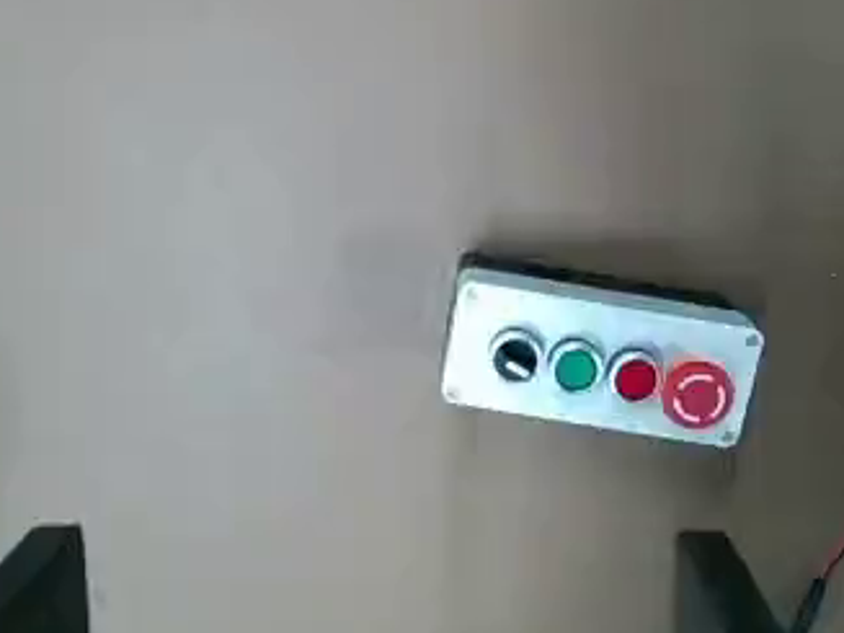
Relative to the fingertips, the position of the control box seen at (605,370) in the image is higher.
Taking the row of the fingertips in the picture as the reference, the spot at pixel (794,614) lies below it.
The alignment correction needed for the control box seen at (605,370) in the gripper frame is 9.2 centimeters to the right and 8.2 centimeters down.
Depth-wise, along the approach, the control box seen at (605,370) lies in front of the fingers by 39.1 centimeters.
